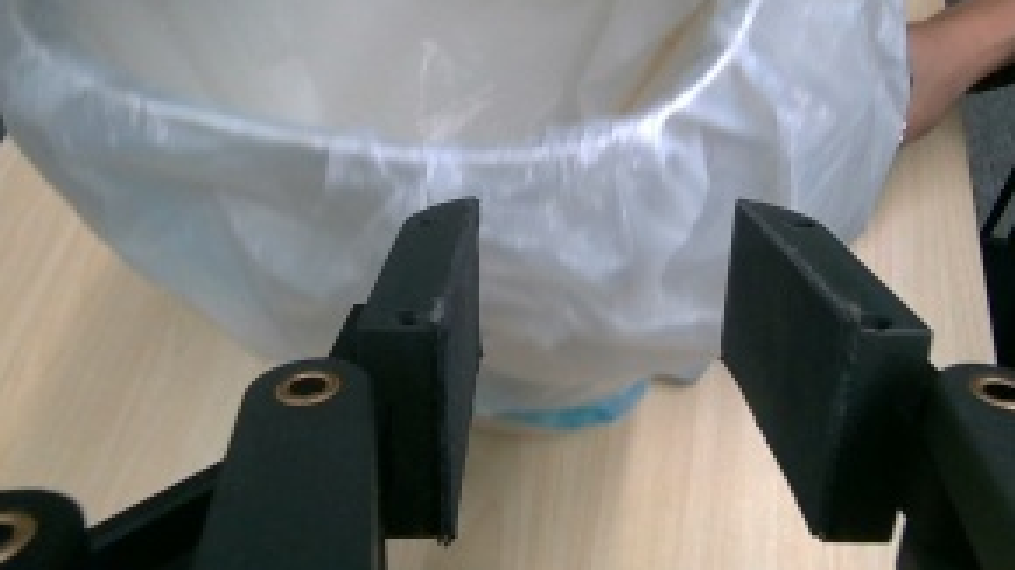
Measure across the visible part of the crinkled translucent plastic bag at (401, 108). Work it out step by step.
Physical size ≈ 23.0 cm
Endpoints: (1, 108), (904, 108)
Apparent size = 904 - 1 = 903 px
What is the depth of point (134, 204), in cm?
19.0
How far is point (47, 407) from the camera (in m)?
0.393
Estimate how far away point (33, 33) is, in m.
0.191
